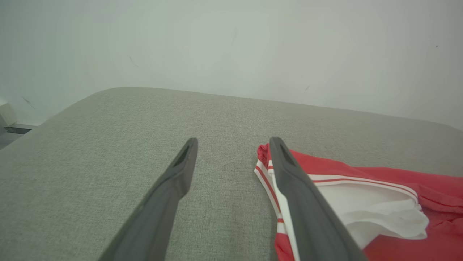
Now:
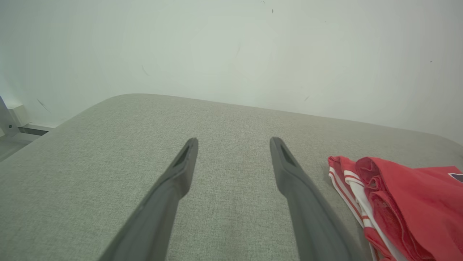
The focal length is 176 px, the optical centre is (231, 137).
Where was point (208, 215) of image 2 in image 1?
[203, 226]
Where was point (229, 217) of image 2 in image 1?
[228, 228]
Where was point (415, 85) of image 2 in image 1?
[420, 71]
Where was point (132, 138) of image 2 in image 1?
[117, 137]
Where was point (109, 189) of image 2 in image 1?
[89, 199]
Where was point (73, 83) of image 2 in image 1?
[58, 78]
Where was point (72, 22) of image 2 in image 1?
[52, 11]
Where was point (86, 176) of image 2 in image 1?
[64, 184]
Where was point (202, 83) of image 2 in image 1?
[196, 74]
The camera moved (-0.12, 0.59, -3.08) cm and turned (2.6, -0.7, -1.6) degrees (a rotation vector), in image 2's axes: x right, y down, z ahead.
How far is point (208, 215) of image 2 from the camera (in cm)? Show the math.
Same point in image 1: (203, 226)
Lens distortion: small
Corrected for the turn = (203, 226) rotated by (-2.6, 0.7, 1.6) degrees = (202, 235)
Disparity in y = 235 - 215 = 20 px
Pixels from centre = 235 - 137 = 98 px
Depth = (focal length × move down - pixels from centre × move ahead) / disparity = (176 × 0.59 - 98 × (-3.08)) / 20 = (103.84 - (-301.84)) / 20 = 405.68 / 20 = 20.3 cm
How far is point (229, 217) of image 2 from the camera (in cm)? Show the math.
Same point in image 1: (228, 228)
Lens distortion: small
Corrected for the turn = (228, 228) rotated by (-2.6, 0.7, 1.6) degrees = (227, 238)
Disparity in y = 238 - 217 = 21 px
Pixels from centre = 238 - 137 = 101 px
Depth = (focal length × move down - pixels from centre × move ahead) / disparity = (176 × 0.59 - 101 × (-3.08)) / 21 = (103.84 - (-311.08)) / 21 = 414.92 / 21 = 19.8 cm
